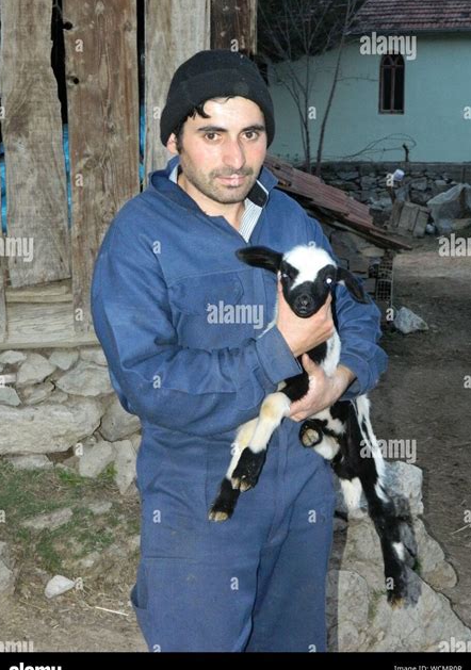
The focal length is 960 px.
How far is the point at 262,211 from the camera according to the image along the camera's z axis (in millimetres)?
3144

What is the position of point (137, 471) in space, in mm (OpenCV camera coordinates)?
(-306, 428, 3000)

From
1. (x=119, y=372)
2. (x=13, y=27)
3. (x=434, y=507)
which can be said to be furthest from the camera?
(x=434, y=507)

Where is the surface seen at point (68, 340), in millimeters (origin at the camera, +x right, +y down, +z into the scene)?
(-983, 31, 5633)

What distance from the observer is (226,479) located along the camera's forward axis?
9.26ft

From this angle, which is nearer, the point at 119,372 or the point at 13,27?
the point at 119,372

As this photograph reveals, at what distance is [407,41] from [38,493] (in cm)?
2075

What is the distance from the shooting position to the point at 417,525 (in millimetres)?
5597

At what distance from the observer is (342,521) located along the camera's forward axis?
17.4ft

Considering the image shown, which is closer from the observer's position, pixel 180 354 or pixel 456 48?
pixel 180 354

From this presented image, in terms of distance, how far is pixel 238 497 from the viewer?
9.37 ft

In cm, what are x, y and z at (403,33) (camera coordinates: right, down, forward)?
(425, -765, 2427)

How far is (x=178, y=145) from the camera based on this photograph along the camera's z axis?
2940 millimetres

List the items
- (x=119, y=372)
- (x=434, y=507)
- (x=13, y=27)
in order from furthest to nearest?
(x=434, y=507) > (x=13, y=27) > (x=119, y=372)

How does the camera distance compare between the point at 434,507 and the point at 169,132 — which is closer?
the point at 169,132

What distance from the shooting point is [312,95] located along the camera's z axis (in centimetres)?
2412

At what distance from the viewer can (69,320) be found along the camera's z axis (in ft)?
18.4

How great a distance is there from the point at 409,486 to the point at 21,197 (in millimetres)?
2803

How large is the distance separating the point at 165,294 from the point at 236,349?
0.86 feet

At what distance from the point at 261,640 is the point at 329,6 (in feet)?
68.6

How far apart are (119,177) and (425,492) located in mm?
3284

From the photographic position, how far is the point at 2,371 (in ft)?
18.6

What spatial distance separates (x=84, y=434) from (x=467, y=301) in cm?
862
